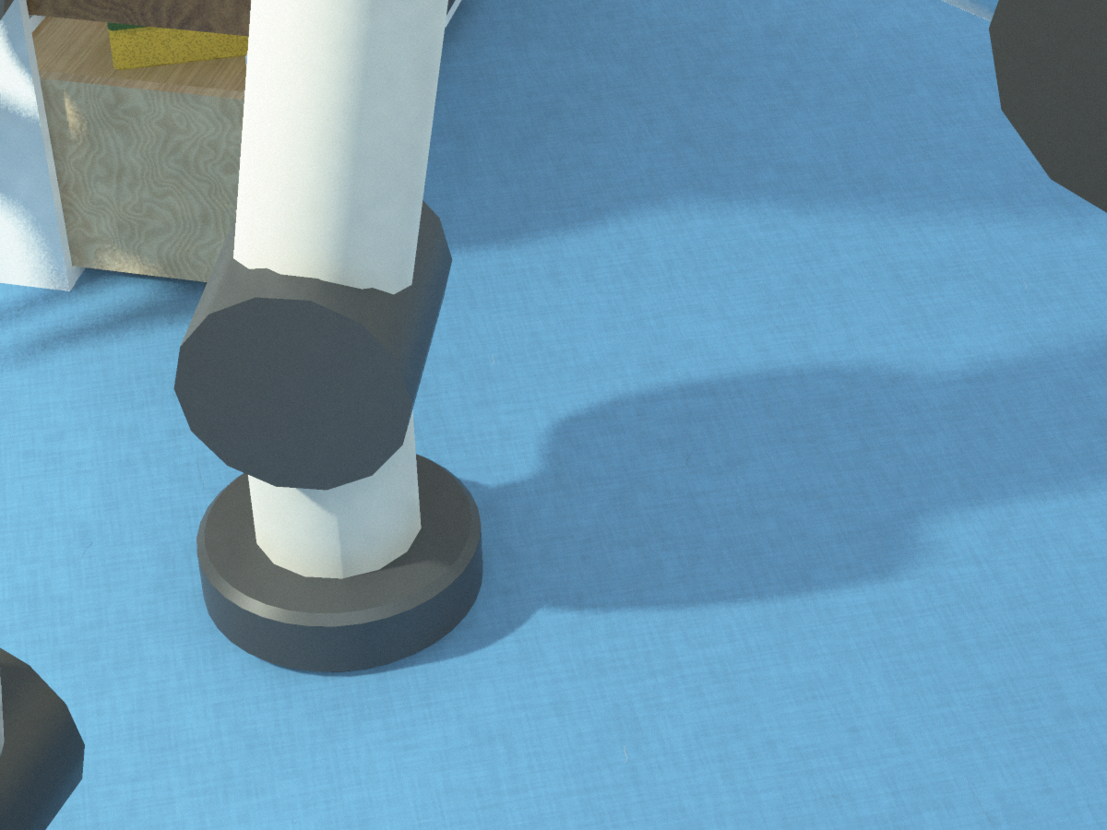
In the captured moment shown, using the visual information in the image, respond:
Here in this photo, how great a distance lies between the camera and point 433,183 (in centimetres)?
136.3

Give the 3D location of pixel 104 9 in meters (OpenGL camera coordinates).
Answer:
(-0.227, 0.205, -1.182)

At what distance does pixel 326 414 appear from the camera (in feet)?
3.14

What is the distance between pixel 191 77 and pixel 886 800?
70.6 cm

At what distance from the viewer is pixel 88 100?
1.22 meters

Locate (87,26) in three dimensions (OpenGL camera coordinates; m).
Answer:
(-0.301, 0.251, -1.505)

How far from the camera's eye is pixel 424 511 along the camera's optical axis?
42.10 inches

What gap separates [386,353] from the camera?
93.4 centimetres

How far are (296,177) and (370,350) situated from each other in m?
0.08

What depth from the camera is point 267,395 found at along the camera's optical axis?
3.131 ft

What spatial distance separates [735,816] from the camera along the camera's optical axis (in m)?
0.96

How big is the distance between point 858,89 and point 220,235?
426mm

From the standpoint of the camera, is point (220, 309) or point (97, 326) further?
point (97, 326)

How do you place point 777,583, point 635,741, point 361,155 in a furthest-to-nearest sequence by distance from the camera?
point 777,583
point 635,741
point 361,155

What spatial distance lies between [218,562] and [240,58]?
0.52 metres

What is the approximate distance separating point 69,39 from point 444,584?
61.4 cm

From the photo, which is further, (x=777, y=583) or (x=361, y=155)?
(x=777, y=583)

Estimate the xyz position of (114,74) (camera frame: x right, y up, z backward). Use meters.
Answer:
(-0.273, 0.212, -1.454)

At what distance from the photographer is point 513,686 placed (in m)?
1.03

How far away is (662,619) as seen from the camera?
3.476 feet

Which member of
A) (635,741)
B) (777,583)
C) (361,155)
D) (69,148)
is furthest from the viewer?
(69,148)

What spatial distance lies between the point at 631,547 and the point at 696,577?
1.45 inches
